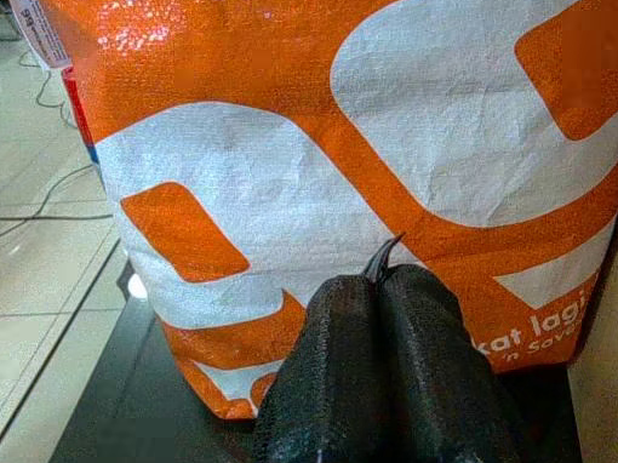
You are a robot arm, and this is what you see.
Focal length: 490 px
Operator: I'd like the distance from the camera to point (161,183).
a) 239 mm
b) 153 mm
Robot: a
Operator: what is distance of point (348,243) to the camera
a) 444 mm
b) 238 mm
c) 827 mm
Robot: b
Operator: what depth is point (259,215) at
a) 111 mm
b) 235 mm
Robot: b
